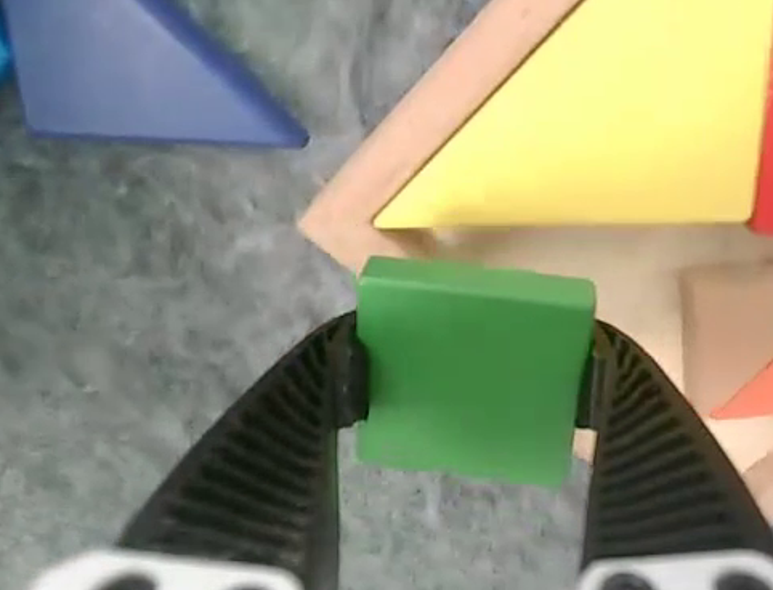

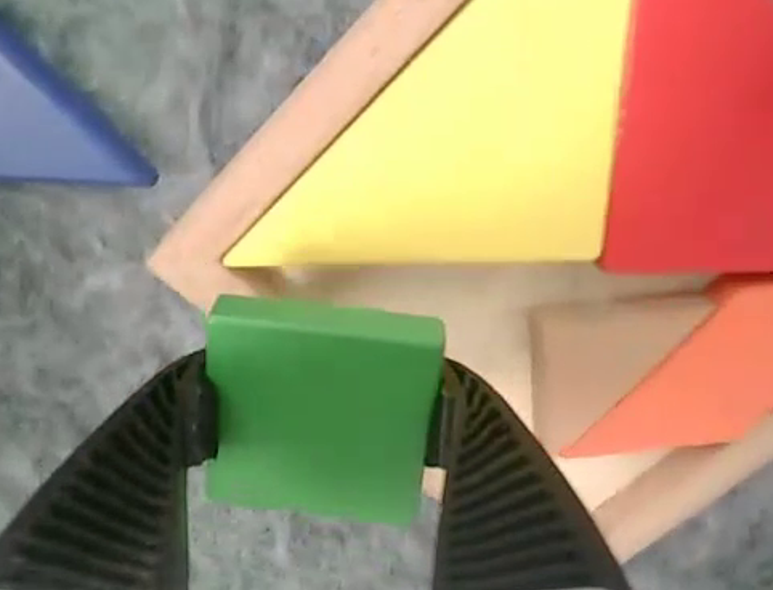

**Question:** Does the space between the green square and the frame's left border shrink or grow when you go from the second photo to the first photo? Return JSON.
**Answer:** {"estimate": "grow"}

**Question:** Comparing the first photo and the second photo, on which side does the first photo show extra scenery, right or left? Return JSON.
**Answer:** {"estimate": "left"}

